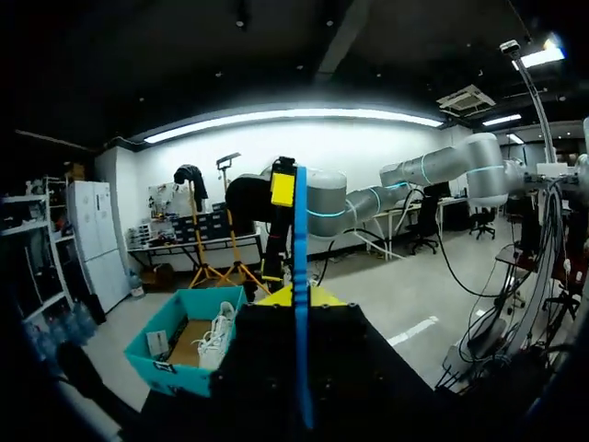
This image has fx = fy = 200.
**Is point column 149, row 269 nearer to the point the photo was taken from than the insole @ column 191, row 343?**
no

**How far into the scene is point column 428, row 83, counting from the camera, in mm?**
2814

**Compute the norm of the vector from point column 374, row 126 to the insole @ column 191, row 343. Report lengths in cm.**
409.1

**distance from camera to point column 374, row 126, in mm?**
3365

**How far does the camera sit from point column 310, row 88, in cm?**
282.1

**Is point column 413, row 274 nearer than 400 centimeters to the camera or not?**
yes

